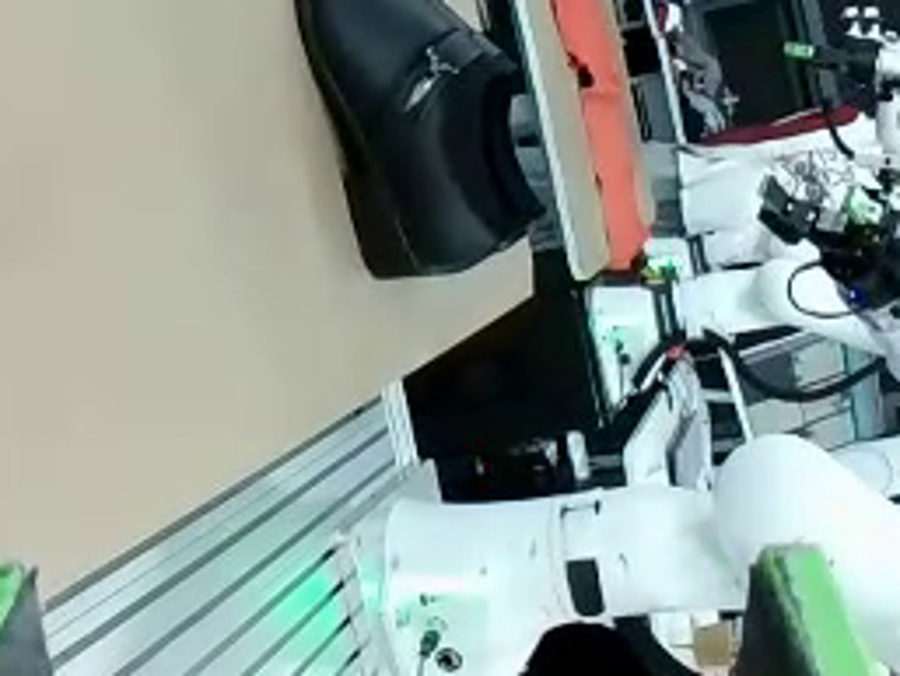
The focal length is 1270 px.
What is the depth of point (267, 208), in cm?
66.4
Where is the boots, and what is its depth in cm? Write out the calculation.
Pixel: (407, 75)
Edges: (321, 87), (487, 42)
Size in the image = √((487 - 321)² + (87 - 42)²) = 172 px
True size ≈ 10.7 cm
Depth = focal length × true size / size in the image = 1270 × 10.7 / 172 = 79.0 cm
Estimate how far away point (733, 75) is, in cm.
501.9
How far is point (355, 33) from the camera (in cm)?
76.4
